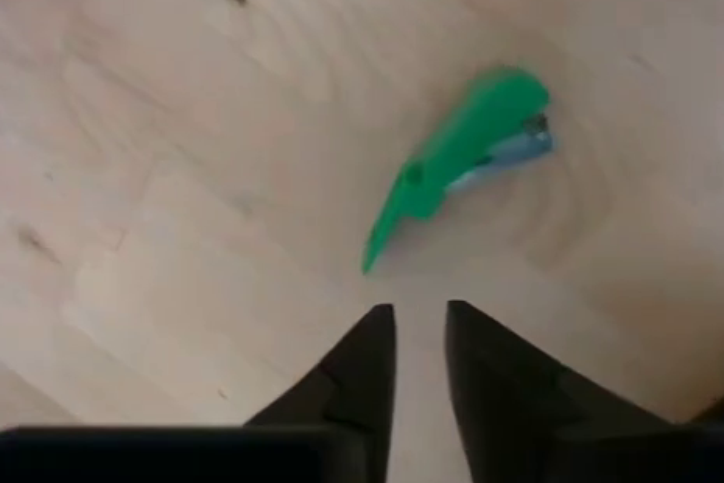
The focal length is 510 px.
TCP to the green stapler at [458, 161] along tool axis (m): 0.05
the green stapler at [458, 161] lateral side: right
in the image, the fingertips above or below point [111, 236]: below
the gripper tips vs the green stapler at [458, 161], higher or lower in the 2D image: lower
